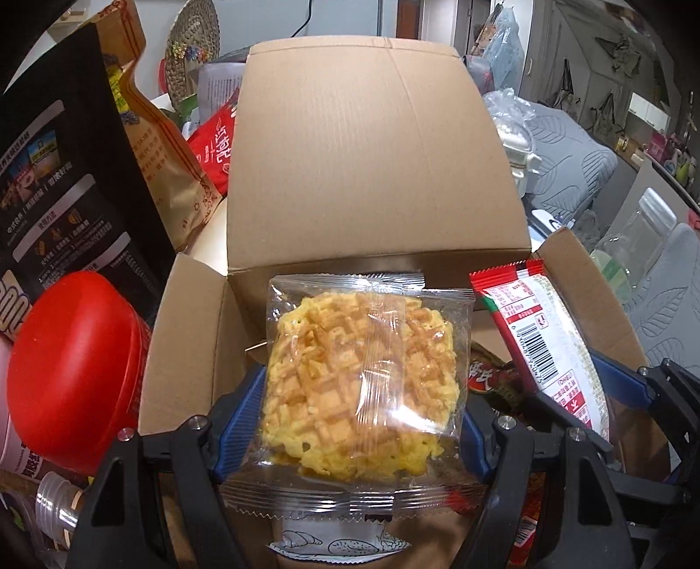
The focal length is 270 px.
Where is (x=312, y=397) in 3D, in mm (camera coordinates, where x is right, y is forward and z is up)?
(-13, 87, -34)

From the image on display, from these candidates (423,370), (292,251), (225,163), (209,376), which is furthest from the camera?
(225,163)

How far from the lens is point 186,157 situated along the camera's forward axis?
6.52 inches

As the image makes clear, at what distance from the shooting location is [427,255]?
17.3 centimetres

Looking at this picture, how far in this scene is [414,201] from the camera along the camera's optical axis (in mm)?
172

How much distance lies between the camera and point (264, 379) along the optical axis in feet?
0.321

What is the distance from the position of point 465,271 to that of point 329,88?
18.7 cm

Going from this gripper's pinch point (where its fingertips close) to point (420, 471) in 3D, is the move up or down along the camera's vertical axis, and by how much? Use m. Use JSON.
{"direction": "down", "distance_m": 0.024}

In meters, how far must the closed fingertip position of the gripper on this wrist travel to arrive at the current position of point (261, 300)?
0.084

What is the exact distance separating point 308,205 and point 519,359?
14.9cm

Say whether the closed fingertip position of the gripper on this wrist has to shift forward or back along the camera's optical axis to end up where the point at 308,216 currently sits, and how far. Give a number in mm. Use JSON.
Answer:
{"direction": "forward", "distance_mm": 33}

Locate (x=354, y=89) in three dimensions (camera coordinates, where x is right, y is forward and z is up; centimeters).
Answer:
(0.5, 17.4, 17.1)

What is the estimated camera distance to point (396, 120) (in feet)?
0.574

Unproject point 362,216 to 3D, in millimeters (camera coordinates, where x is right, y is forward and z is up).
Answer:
(9, 168, 51)

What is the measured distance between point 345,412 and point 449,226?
145 mm

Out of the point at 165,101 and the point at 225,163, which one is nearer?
the point at 225,163

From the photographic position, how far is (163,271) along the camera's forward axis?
168 mm

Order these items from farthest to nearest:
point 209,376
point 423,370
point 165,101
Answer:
point 165,101 → point 209,376 → point 423,370

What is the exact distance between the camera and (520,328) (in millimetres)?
110

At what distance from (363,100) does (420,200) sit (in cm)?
9.8

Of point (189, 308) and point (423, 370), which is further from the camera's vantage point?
point (189, 308)

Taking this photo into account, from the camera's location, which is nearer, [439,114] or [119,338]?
[119,338]

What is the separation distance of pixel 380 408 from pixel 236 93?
1.190 ft

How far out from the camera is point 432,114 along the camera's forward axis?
0.588 feet

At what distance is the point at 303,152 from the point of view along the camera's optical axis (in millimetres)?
166

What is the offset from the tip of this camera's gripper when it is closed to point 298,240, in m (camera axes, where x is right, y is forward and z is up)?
(-0.031, 0.032, 0.070)

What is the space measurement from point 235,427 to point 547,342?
0.458 ft
